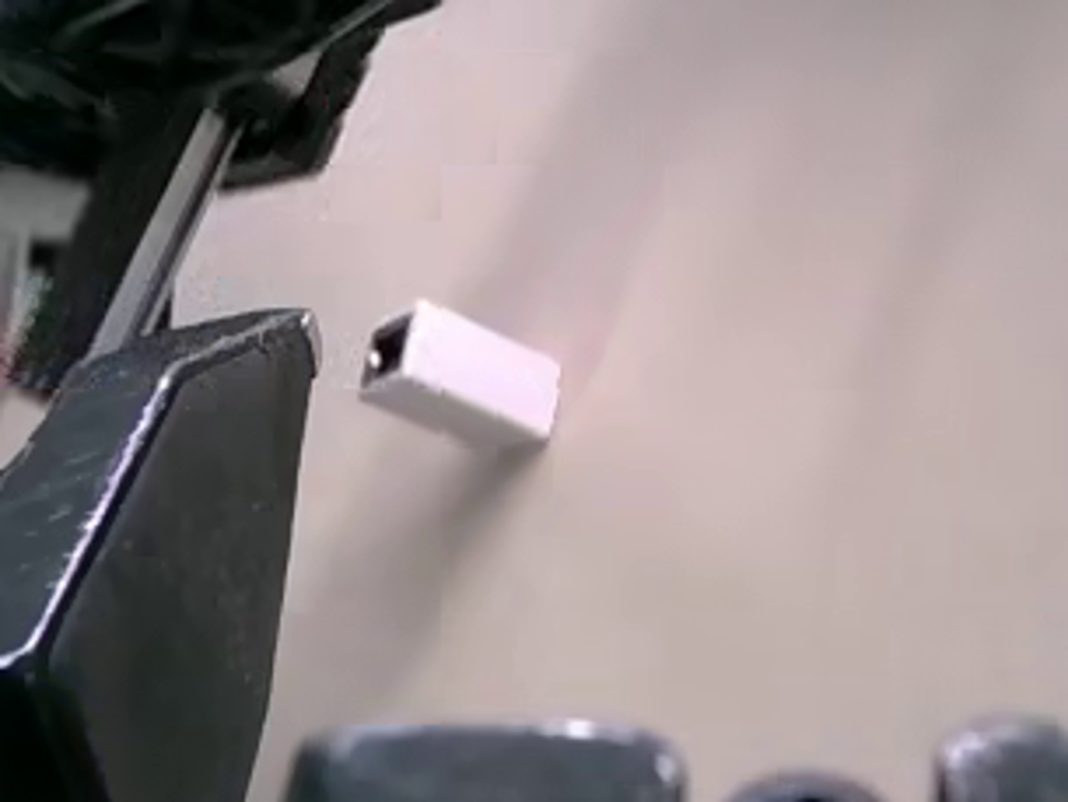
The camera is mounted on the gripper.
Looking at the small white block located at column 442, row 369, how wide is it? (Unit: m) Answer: 0.022 metres.
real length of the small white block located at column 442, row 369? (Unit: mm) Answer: 39 millimetres.
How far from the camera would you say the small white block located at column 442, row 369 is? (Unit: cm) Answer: 26.4 centimetres.
